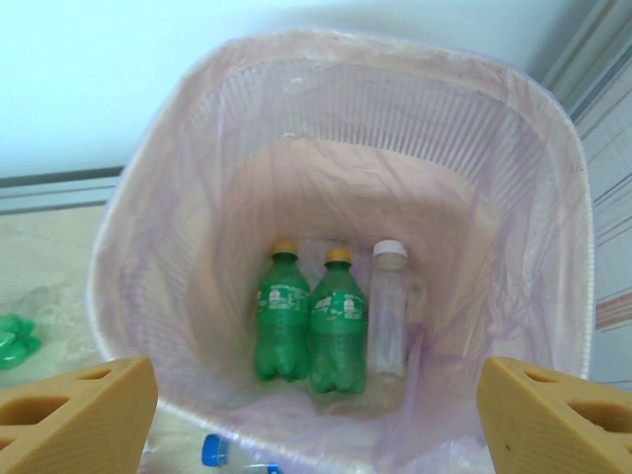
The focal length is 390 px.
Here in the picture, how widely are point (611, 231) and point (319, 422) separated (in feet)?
1.374

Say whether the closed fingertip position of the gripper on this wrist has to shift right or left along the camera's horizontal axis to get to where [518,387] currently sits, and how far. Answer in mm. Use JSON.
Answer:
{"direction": "right", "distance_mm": 40}

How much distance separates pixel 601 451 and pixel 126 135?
64.5cm

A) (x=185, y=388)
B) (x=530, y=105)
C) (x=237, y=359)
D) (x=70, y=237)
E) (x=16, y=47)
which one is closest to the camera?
(x=185, y=388)

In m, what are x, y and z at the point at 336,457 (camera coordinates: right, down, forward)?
(0.009, 0.092, 0.159)

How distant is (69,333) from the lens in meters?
0.485

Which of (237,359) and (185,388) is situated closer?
(185,388)

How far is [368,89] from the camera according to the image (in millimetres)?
277

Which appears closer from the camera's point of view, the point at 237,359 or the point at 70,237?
the point at 237,359

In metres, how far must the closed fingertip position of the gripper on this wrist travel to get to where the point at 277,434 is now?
0.090

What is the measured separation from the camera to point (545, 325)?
0.199 meters

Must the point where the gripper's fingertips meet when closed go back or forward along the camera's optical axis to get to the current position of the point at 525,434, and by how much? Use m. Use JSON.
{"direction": "back", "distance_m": 0.019}

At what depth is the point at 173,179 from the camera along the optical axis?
0.824 ft

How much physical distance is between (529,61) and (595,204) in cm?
20.8

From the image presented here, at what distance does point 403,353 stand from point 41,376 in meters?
0.430

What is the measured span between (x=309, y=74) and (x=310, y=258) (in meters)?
0.272

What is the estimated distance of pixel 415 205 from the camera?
38.6cm

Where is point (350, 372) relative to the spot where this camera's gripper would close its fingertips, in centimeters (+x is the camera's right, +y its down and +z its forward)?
(3.7, 11.1, 31.3)

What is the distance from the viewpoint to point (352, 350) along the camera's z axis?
0.416 m

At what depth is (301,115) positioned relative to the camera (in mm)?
308

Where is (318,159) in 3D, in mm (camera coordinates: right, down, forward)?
(4, -69, 357)

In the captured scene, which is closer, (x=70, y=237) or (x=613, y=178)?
(x=613, y=178)

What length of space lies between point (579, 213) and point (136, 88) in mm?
508

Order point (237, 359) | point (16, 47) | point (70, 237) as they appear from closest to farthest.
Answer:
point (237, 359) < point (16, 47) < point (70, 237)

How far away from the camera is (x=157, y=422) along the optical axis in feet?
1.443

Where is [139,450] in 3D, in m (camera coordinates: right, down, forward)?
(-0.040, 0.049, 0.088)

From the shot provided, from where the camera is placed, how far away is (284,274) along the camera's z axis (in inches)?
17.59
